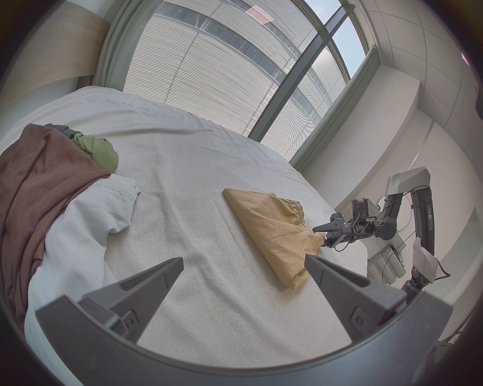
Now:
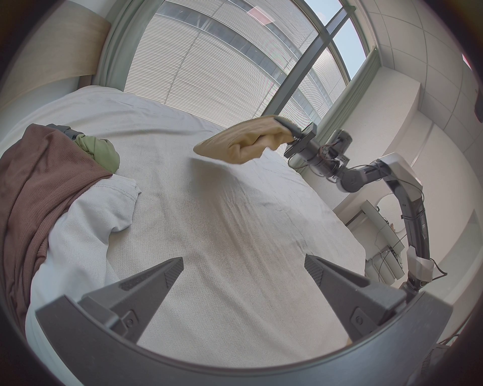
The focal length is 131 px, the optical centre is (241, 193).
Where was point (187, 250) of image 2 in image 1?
[188, 251]
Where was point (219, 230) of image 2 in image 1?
[221, 230]
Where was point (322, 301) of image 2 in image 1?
[325, 302]
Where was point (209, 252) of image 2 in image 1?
[211, 253]
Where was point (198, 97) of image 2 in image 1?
[197, 97]
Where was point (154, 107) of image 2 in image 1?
[153, 107]
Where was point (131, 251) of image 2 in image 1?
[130, 253]
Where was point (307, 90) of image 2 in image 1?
[307, 89]
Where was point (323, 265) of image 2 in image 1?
on the gripper
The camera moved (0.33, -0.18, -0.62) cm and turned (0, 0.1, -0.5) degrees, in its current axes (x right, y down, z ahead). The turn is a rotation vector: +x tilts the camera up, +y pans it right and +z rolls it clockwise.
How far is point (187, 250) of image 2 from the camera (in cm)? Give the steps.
Same point in image 1: (188, 251)
Lens distortion: too large to triangulate
Estimated depth ≈ 19.0 cm
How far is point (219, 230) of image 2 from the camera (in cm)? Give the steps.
Same point in image 1: (221, 230)
Lens distortion: small
With the camera's turn undone = (221, 230) rotated by (0, -0.1, 0.5) degrees = (220, 230)
Shift in x = 220 - 219 = 1 px, too small to triangulate
Estimated depth ≈ 25.7 cm
